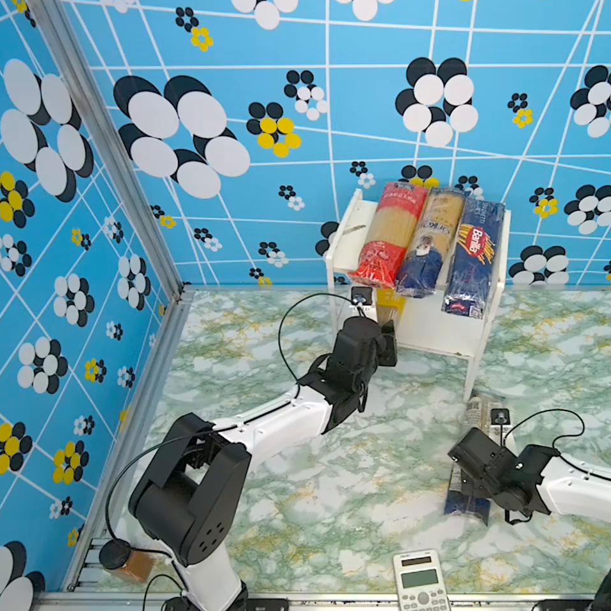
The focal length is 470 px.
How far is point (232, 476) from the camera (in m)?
0.465
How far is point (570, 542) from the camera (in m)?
0.834
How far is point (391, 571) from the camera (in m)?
0.803
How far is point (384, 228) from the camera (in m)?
0.816
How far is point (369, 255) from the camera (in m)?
0.748
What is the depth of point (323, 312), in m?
1.186
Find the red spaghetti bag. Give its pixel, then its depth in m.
(380, 259), 0.743 m
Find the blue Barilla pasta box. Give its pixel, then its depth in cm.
(471, 278), 71.9 cm
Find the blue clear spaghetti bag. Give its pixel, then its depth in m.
(423, 270), 0.736 m
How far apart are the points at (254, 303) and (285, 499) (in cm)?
51.7
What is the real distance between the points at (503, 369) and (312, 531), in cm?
53.7
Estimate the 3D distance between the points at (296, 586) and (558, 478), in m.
0.481
